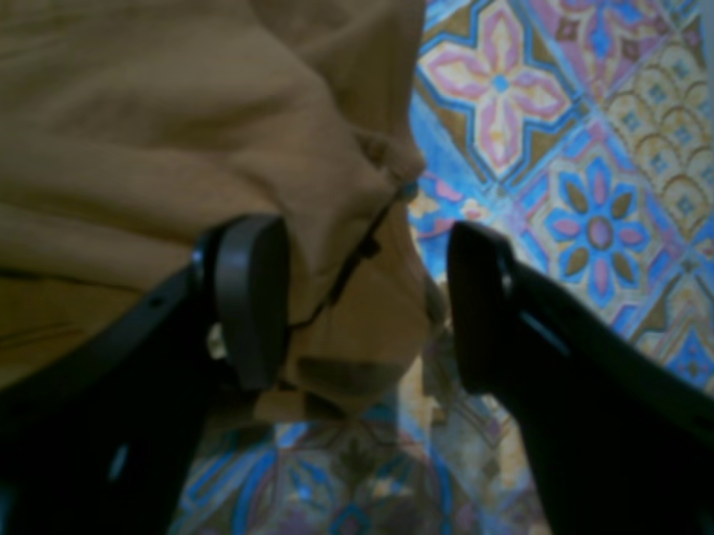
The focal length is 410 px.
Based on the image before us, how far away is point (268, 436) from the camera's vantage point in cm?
14.5

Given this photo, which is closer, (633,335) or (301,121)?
(301,121)

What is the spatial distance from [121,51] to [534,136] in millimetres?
175

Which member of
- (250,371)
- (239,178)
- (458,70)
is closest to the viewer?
(250,371)

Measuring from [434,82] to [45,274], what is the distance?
0.163 m

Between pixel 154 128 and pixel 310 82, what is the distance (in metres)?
0.050

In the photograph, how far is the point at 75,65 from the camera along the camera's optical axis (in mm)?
120

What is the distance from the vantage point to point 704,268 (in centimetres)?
23.0

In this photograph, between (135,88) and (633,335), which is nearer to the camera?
(135,88)

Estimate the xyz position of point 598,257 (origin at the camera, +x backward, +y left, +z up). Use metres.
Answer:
(-0.204, -0.122, 0.005)

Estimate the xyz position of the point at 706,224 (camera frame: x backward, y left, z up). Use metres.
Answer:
(-0.234, -0.204, 0.025)

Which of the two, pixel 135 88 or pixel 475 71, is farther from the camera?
pixel 475 71

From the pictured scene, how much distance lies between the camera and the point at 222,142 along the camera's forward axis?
128 mm

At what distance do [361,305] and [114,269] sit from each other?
0.076 m

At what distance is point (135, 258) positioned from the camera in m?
0.118

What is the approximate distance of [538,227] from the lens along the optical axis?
19.4cm

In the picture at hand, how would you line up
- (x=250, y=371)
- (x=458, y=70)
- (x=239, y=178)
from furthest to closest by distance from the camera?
(x=458, y=70)
(x=239, y=178)
(x=250, y=371)

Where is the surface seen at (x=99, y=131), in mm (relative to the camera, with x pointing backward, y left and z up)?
(-119, 75, 40)

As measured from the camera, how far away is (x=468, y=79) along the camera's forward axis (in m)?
0.188

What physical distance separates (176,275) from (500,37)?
7.45 inches

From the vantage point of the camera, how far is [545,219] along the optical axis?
0.195 metres

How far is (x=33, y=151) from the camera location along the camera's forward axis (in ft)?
0.367

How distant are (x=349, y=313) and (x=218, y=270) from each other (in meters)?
0.063
